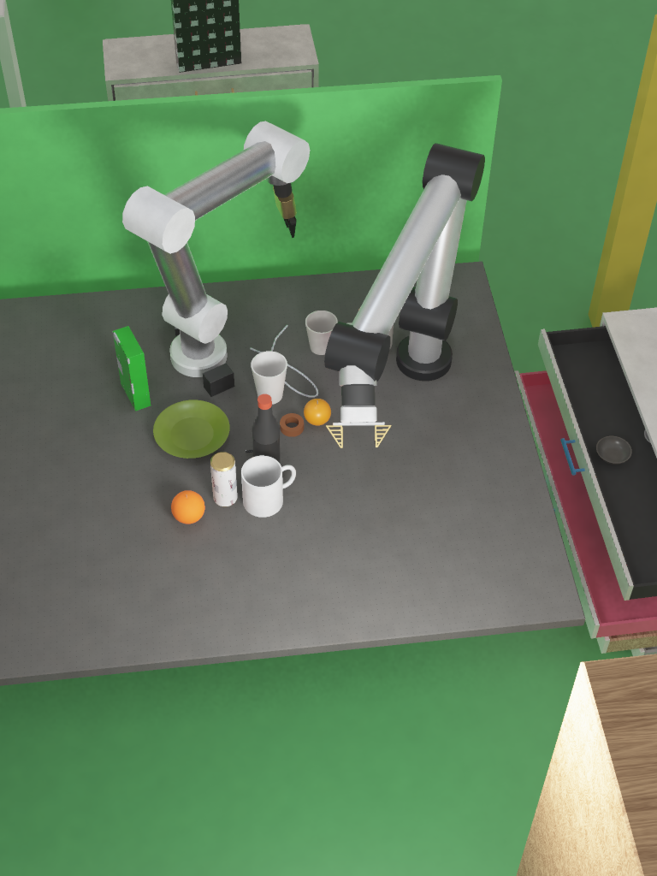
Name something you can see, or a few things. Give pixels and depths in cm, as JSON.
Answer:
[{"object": "plate", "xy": [191, 429], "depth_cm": 313.1}, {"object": "block", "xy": [218, 380], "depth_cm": 317.1}]

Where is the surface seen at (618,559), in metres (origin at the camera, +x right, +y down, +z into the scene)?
(0.696, 0.290, 3.261)

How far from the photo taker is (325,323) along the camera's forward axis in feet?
10.785

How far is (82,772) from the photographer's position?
3.320 metres

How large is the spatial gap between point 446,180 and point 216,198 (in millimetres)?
493

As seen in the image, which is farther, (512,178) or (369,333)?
(512,178)

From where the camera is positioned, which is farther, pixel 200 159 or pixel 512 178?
pixel 512 178

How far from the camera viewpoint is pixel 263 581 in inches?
113.05

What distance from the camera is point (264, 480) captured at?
301.6 centimetres

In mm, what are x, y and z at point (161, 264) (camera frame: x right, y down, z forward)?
(-362, -375, 2942)

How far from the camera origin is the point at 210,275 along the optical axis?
352.7 cm

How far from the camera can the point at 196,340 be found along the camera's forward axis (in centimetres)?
317.7

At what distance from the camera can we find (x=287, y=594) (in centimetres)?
285.2

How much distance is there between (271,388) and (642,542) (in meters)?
1.007

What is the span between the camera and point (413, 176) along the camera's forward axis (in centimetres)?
335.8

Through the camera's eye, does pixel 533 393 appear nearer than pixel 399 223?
No

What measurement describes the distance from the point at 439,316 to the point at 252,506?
0.611 meters

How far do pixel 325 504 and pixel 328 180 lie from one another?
845 millimetres
